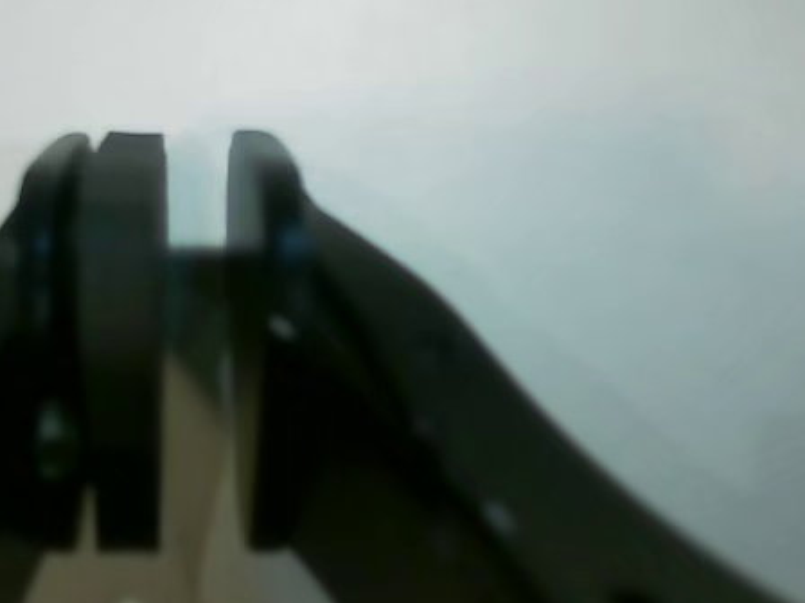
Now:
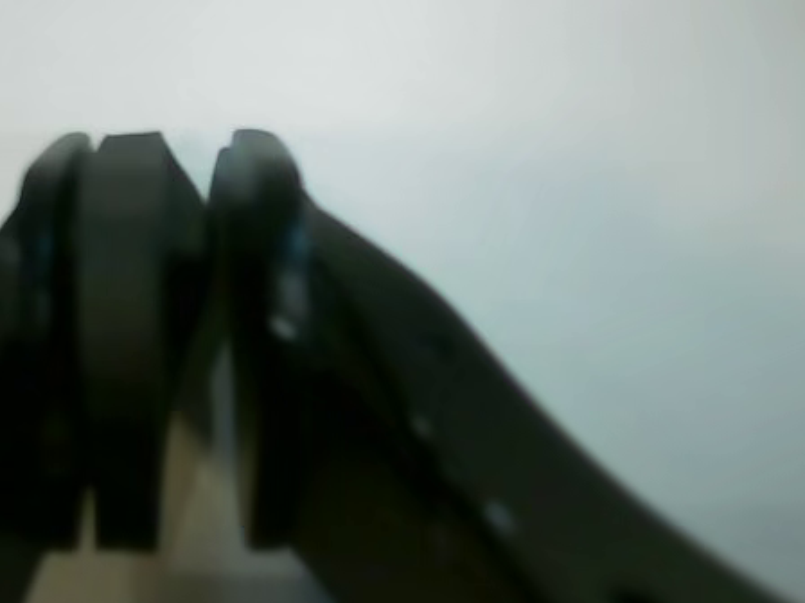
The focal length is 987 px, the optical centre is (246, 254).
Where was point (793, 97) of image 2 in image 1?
out of view
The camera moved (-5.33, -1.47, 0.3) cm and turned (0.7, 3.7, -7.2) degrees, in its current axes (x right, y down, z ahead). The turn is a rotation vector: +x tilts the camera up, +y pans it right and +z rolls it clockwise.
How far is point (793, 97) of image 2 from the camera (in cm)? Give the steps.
Match in image 1: out of view, so can't triangulate
Depth by eye ≈ 10.7 cm
